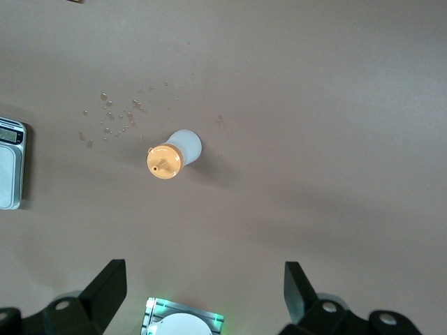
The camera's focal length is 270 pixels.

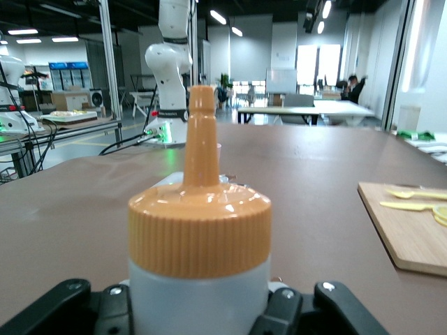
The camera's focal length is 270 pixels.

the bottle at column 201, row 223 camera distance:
8.5 centimetres
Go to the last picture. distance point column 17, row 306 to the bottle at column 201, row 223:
36.4 centimetres
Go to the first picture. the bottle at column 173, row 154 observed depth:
40.9 centimetres
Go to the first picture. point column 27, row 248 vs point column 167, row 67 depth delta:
11.9 centimetres
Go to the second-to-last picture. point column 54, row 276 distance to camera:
66.7 centimetres
